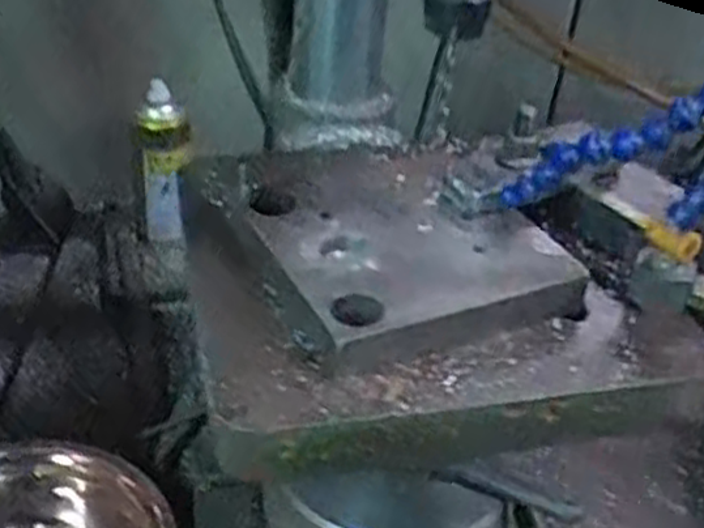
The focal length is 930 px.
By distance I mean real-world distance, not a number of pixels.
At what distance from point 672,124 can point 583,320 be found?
0.126 meters

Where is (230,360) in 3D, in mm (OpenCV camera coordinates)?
(-60, 48, 458)

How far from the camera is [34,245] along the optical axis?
1.074 meters

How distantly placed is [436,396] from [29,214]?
2.473 feet

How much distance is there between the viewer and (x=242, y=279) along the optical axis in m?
0.508

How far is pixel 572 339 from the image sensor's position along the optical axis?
48.5 cm

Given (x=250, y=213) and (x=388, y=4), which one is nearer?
(x=250, y=213)

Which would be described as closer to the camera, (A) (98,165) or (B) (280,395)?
(B) (280,395)

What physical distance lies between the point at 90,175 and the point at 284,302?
888mm

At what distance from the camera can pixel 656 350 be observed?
0.487 m

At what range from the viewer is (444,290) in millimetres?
477

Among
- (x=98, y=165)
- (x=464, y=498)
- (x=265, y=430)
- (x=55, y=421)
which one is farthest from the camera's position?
(x=98, y=165)

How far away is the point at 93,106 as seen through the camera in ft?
4.119

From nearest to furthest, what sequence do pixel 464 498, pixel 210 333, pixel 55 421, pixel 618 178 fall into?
pixel 210 333 < pixel 618 178 < pixel 464 498 < pixel 55 421

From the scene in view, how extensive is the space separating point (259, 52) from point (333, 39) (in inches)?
12.33

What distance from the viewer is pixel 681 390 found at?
18.51 inches

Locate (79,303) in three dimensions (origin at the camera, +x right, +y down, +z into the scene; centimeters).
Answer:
(-30.0, 4.4, 101.1)

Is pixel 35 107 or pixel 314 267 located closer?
pixel 314 267

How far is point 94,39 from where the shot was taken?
3.942 ft

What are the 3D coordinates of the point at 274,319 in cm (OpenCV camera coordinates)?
(-4.1, 2.9, 49.0)

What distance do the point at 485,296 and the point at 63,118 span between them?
95.8 cm

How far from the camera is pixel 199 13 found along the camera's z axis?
40.67 inches

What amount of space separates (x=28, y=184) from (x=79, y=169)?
243mm
